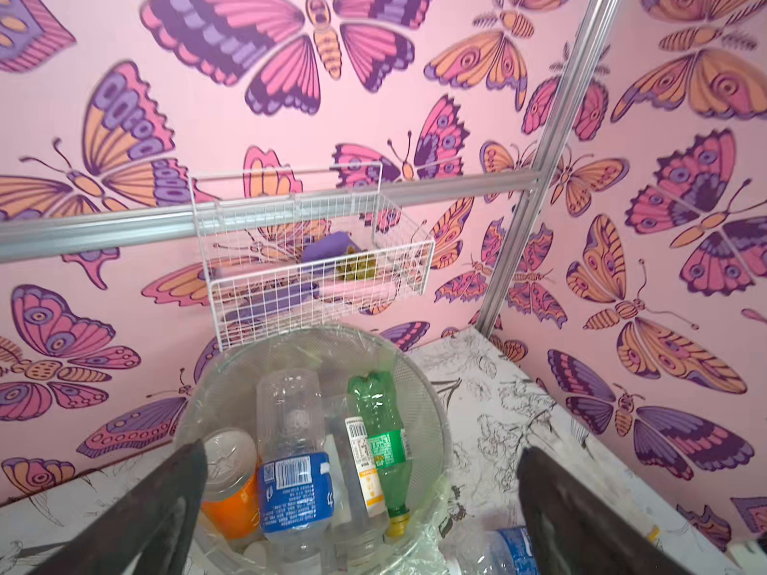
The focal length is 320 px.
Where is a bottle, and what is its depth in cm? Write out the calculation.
Pixel: (293, 477)
Opposite edges: (257, 475), (329, 469)
Apparent size = √((329 − 257)² + (475 − 469)²) = 72 px
True size ≈ 6.2 cm
Depth = focal length × true size / apparent size = 320 × 6.2 / 72 = 27.6 cm
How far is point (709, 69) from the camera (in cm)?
45.9
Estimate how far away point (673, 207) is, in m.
0.526
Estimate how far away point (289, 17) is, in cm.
36.5
